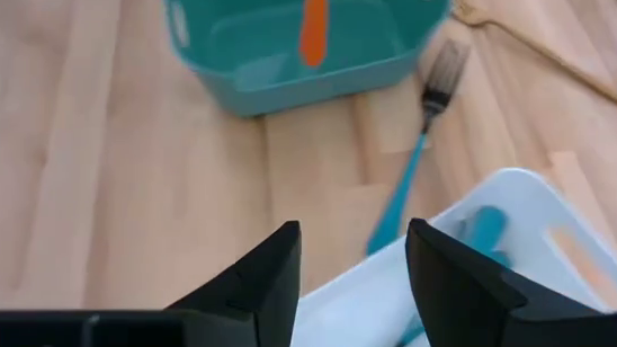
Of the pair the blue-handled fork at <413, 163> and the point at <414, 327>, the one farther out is the blue-handled fork at <413, 163>.
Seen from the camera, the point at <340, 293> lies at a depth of 9.8 inches.
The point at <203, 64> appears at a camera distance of 12.7 inches.
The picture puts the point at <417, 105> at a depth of 12.4 inches.
